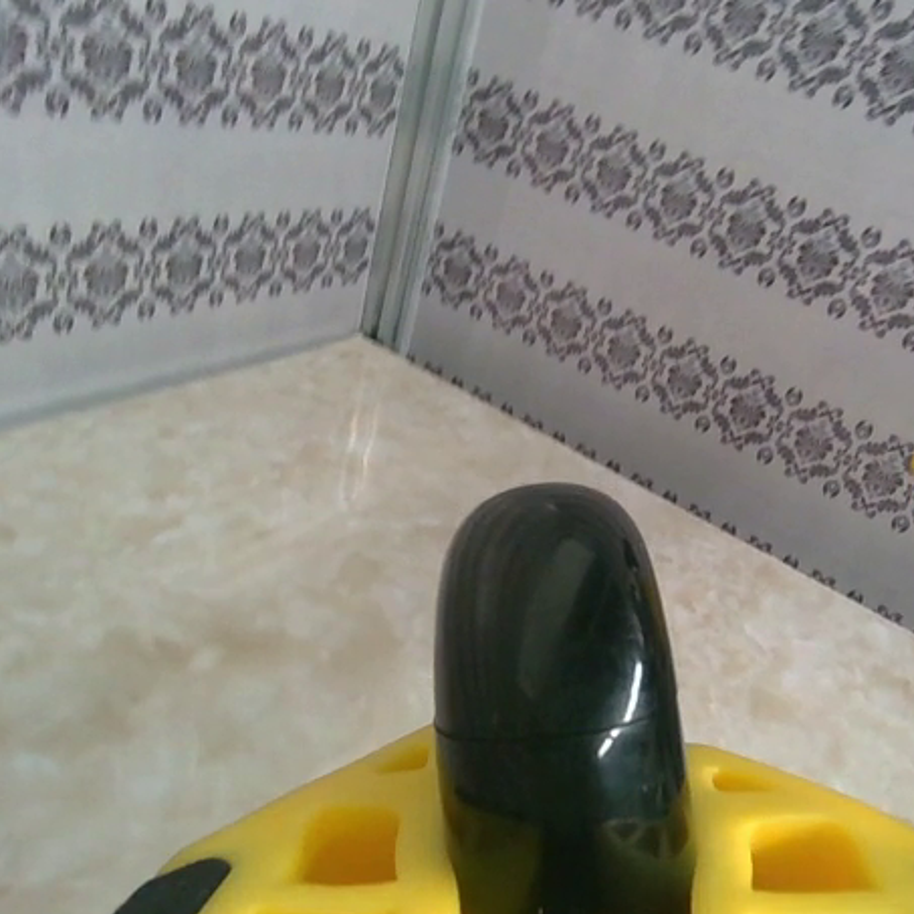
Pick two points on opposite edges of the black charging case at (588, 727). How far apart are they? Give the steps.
Actual size ≈ 2.0 cm
Endpoints: (436, 743), (679, 718)
Size in pixels = √((679 − 436)² + (743 − 718)²) = 244 px
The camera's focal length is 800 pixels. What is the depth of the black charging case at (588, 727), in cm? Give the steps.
Distance from the camera = focal length × actual size ÷ size in pixels = 800 × 2.0 ÷ 244 = 6.6 cm
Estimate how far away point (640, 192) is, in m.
0.637
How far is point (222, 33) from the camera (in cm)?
50.4
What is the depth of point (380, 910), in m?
0.057
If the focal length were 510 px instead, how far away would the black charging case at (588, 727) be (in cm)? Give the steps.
Distance from the camera = focal length × actual size ÷ size in pixels = 510 × 2.0 ÷ 244 = 4.2 cm
